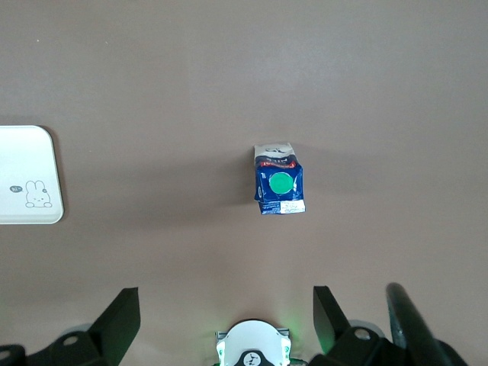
Operator: what's the forward distance to the carton at pixel column 280, row 188 from the fingertips along the approach axis
Robot: ~273 millimetres
Operator: Relative to the hand, does the carton at pixel column 280, row 188 fall on the left or right?
Robot: right
Operator: Which way in the onboard image, up or down, gets the tool pointing at the carton at pixel column 280, row 188?
Robot: up
